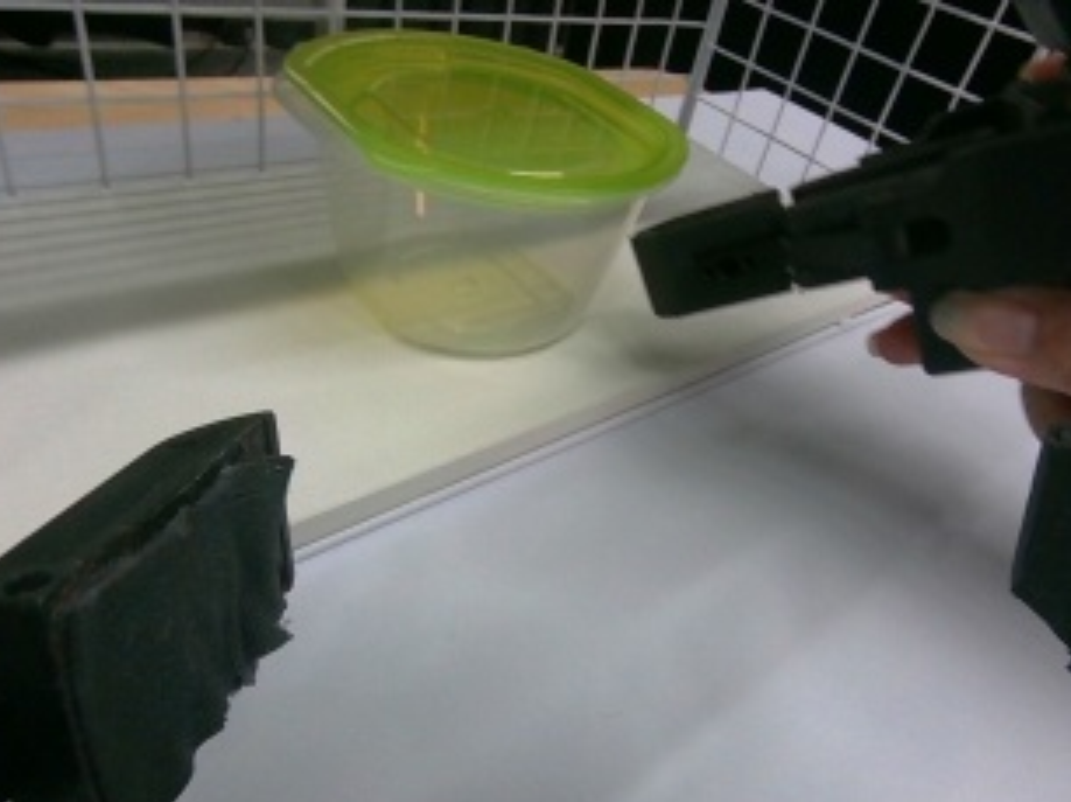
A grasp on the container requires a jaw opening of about 9.7cm.
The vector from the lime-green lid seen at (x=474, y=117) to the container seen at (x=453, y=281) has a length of 6.5cm.
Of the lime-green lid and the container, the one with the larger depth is the lime-green lid.
